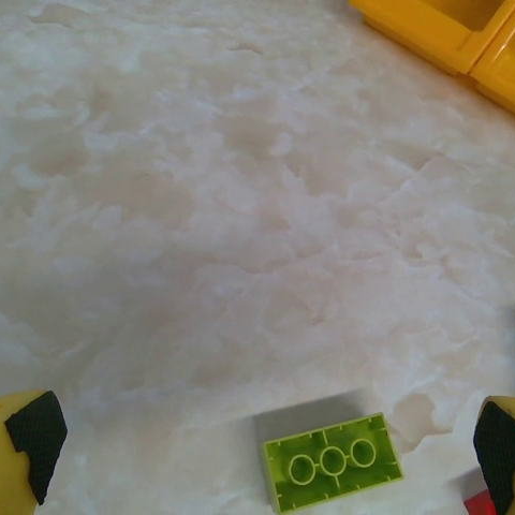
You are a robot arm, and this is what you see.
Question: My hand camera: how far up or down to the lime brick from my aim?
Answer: The gripper's vertical error to the lime brick, expressed in its own frame, is 10.8 cm down.

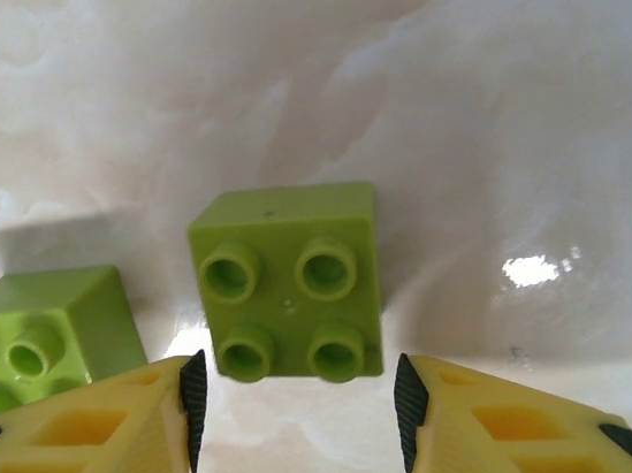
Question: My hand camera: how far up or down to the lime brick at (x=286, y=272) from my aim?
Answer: The gripper's vertical error to the lime brick at (x=286, y=272), expressed in its own frame, is 2.8 cm up.

